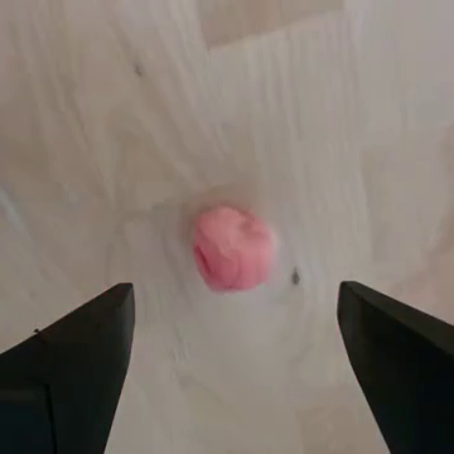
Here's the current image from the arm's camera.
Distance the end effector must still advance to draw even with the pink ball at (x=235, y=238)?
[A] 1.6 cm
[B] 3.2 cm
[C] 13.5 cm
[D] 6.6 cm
B
